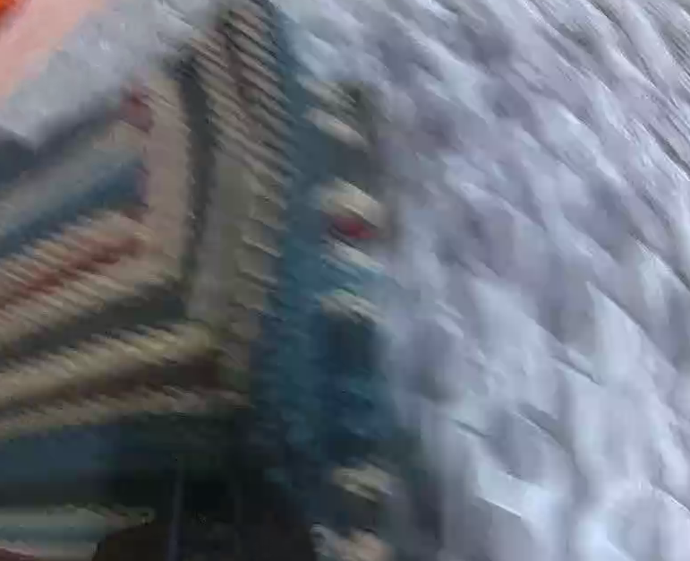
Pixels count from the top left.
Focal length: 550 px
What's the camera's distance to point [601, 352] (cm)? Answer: 12.3 centimeters
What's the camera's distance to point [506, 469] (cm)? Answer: 12.6 centimeters
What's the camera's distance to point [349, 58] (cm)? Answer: 19.5 centimeters
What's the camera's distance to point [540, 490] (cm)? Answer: 12.0 centimeters
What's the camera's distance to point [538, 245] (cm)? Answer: 14.0 centimeters
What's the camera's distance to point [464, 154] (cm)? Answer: 16.0 centimeters
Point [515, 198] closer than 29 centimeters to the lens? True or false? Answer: True
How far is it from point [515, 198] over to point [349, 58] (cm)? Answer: 8.8 centimeters
